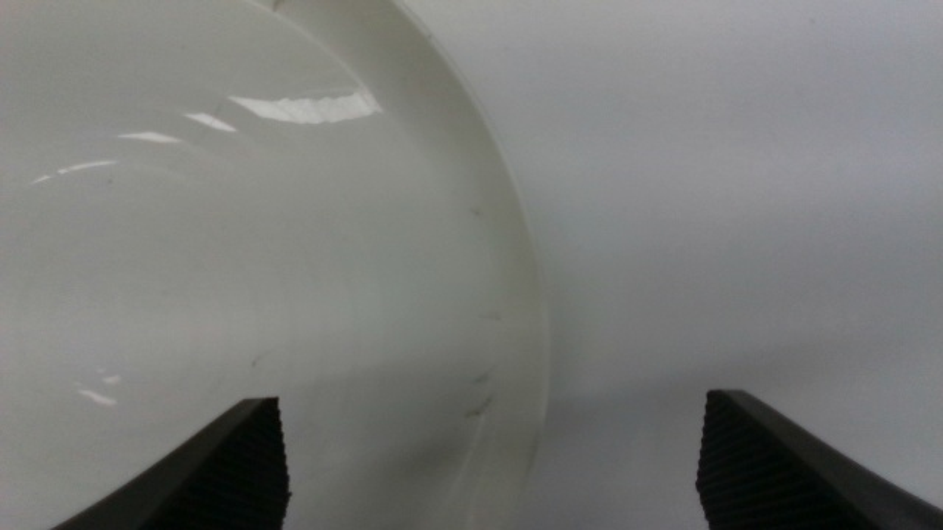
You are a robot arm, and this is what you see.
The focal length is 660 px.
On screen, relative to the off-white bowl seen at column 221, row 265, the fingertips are lower.
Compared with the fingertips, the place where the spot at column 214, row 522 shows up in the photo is lower.
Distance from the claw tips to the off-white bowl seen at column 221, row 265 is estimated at 7.2 cm.
